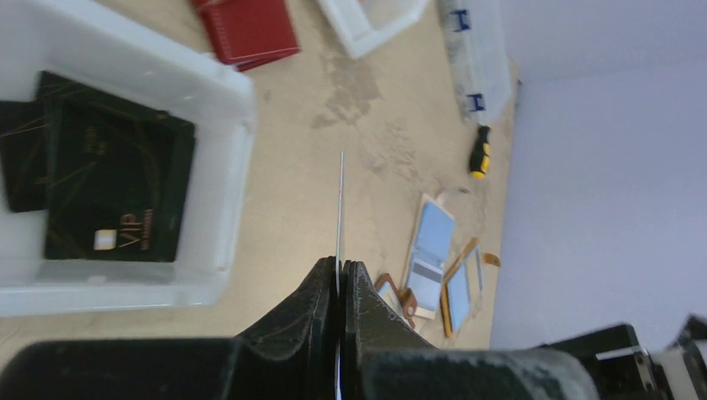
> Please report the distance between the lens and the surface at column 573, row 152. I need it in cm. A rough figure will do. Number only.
77
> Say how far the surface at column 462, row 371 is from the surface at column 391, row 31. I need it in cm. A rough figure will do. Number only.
34
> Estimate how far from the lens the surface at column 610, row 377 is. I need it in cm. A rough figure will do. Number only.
34
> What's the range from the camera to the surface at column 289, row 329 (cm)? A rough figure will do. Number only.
8
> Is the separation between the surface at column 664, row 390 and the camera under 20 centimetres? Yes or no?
no
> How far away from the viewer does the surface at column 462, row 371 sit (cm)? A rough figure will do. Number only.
3
